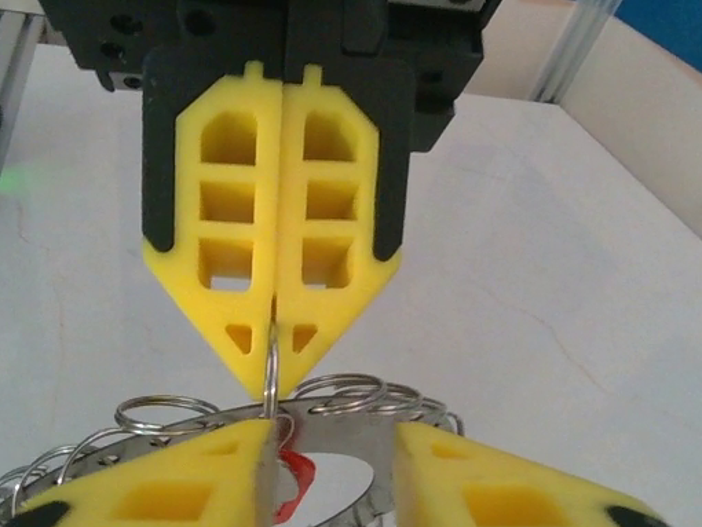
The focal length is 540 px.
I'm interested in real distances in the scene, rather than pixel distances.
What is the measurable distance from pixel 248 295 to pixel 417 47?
0.074 meters

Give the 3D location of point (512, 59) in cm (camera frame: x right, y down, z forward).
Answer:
(24.4, -30.8, 81.7)

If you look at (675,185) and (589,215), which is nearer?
(589,215)

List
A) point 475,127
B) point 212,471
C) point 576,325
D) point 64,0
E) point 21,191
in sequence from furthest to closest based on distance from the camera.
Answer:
point 475,127 → point 576,325 → point 21,191 → point 64,0 → point 212,471

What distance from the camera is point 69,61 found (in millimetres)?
537

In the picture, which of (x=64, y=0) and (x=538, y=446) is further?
(x=538, y=446)

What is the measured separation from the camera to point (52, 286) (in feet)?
1.094

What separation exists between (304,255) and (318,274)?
11 millimetres

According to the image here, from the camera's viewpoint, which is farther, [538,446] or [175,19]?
[538,446]

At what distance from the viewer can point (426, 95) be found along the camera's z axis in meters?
0.148

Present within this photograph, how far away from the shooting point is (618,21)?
77.0cm

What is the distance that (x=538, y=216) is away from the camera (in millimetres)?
563

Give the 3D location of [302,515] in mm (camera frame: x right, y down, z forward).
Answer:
(-25, 129, 277)

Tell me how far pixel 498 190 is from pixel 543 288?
0.476 feet

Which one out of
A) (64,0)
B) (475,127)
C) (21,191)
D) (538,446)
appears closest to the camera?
(64,0)

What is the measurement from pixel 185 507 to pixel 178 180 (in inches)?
2.22

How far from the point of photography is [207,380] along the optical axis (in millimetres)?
318

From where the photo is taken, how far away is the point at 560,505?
2.59 inches

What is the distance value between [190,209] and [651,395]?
0.422 metres

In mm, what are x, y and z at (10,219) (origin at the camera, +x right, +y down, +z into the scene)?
(-238, -31, 364)

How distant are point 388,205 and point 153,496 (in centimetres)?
6.5

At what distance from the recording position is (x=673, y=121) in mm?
698

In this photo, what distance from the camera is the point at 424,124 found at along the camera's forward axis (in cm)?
15.5
